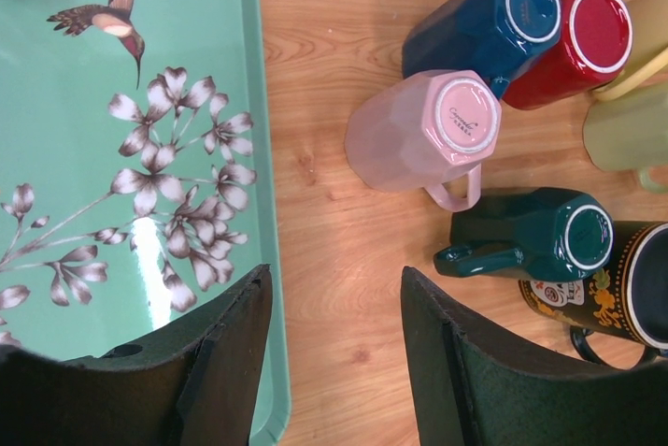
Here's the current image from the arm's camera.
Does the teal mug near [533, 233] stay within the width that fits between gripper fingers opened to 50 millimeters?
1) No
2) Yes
1)
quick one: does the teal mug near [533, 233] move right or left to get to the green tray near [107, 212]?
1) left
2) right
1)
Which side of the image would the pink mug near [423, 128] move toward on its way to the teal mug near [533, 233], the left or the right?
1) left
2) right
2)
